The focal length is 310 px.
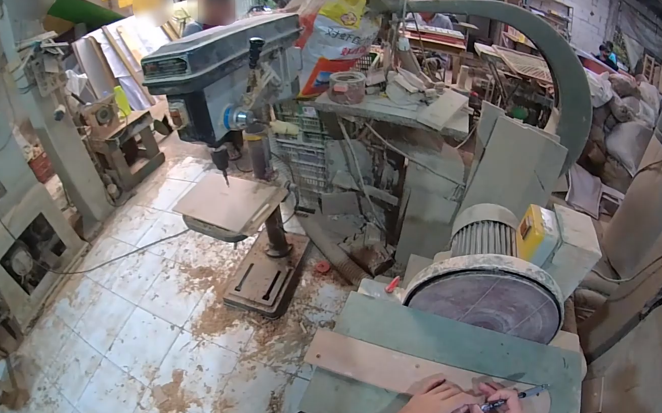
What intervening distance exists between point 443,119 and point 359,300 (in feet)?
2.15

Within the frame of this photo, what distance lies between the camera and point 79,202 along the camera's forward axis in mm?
1461

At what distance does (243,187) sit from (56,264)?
1379mm

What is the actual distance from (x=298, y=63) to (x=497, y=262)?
0.94 metres

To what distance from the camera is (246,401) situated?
891mm

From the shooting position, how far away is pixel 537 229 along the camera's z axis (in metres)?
0.44

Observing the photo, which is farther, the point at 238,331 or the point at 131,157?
the point at 131,157

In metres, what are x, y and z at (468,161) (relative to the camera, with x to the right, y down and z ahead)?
(0.533, -0.189, 1.126)

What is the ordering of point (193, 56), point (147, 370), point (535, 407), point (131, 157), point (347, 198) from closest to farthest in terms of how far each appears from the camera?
point (535, 407) < point (193, 56) < point (147, 370) < point (347, 198) < point (131, 157)

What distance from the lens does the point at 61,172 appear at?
1432 millimetres

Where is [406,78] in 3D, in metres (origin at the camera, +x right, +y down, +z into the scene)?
(0.265, -0.454, 1.005)

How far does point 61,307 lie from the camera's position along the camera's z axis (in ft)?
3.59

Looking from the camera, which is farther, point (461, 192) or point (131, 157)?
point (131, 157)

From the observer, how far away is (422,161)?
3.762ft

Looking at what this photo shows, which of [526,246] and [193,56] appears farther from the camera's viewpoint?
[193,56]

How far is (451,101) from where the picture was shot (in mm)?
974

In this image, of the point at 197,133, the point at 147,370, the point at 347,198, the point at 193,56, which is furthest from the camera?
the point at 347,198

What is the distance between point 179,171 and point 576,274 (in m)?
2.21

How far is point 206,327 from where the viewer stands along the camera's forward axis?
1.12 metres

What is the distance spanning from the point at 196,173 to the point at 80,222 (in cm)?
93.5

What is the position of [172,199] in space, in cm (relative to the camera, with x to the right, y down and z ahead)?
(-98.0, -7.0, 176.9)

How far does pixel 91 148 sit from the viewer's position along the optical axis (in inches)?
64.27

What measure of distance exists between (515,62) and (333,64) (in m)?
0.85
